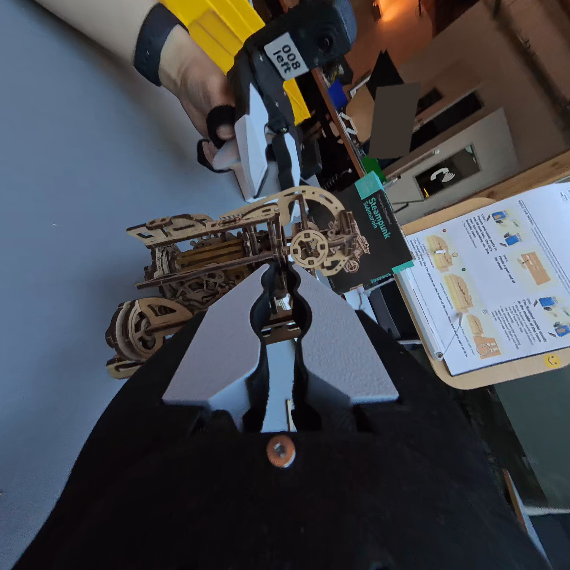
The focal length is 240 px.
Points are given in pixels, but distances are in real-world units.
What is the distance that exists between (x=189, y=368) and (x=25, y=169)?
0.717 ft

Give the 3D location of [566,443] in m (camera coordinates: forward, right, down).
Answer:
(3.023, 3.563, 2.010)

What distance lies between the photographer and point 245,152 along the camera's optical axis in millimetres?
192

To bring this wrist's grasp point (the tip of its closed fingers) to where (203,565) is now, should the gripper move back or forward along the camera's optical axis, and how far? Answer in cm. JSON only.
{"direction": "back", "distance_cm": 11.6}

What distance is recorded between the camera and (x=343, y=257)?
0.148 m

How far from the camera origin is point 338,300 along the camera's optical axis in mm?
101

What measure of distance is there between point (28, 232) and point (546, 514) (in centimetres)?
338.4

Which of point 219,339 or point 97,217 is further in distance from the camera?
point 97,217

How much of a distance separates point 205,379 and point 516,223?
622 millimetres

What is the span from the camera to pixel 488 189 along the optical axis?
2.234m

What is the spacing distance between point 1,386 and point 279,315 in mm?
155

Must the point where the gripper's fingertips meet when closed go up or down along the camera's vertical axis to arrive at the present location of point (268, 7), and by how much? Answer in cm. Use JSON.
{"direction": "up", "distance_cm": 253.5}

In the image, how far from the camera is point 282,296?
0.141 metres

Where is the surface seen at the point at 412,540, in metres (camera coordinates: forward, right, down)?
(0.039, 0.021, 0.042)

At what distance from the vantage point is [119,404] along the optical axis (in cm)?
6.3

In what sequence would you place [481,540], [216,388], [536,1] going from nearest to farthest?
[481,540], [216,388], [536,1]

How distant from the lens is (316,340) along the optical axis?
8.2cm

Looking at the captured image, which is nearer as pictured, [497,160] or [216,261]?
[216,261]

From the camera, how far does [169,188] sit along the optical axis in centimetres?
27.3

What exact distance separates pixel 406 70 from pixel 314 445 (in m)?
5.981

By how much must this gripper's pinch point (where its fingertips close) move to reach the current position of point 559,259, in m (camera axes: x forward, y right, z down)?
(0.282, 0.501, -0.033)

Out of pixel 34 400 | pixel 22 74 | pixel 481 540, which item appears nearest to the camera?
pixel 481 540

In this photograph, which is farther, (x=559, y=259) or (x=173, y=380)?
(x=559, y=259)

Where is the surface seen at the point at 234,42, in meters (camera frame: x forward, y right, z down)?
(0.348, -0.073, -0.353)

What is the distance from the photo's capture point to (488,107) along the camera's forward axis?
3546 mm

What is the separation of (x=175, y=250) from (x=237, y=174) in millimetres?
278

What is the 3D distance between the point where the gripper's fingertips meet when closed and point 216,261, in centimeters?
4.2
